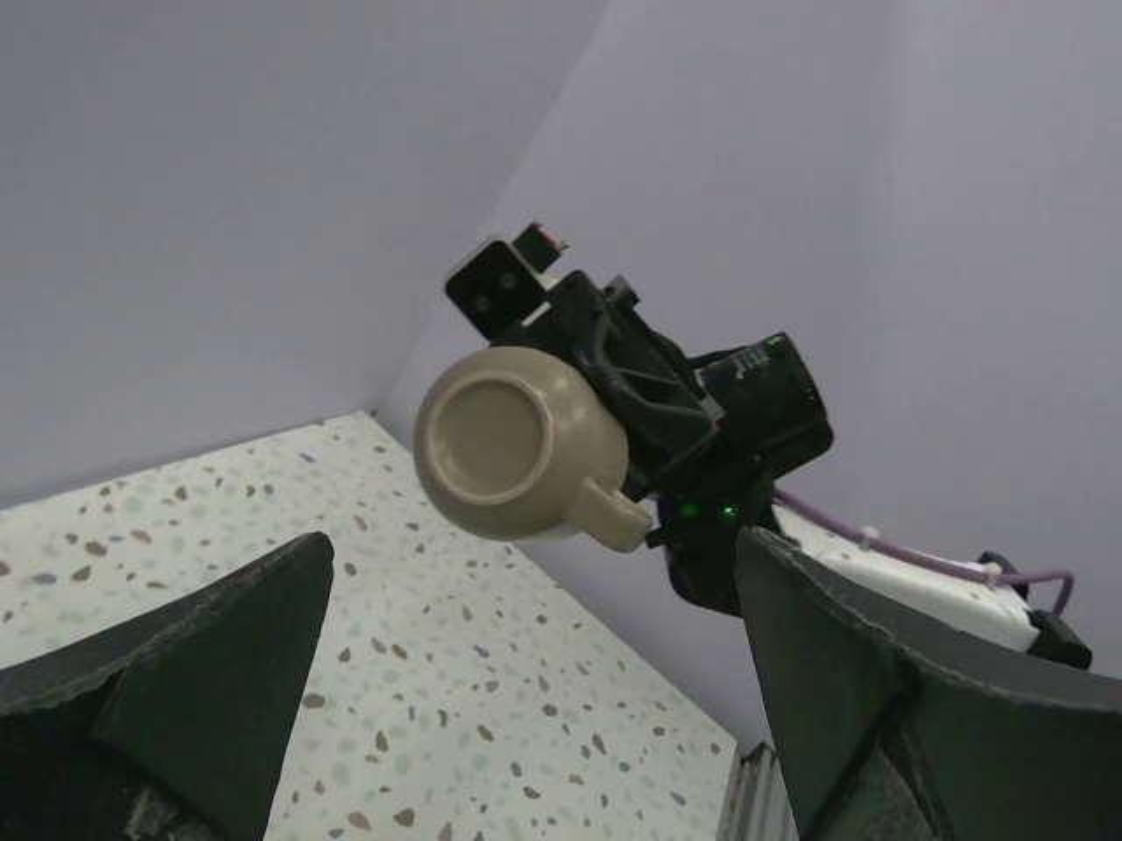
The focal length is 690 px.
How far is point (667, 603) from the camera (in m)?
0.945
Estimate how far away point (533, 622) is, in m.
0.862
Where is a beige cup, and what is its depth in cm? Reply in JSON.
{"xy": [519, 451], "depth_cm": 19.9}
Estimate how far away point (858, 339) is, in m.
0.778
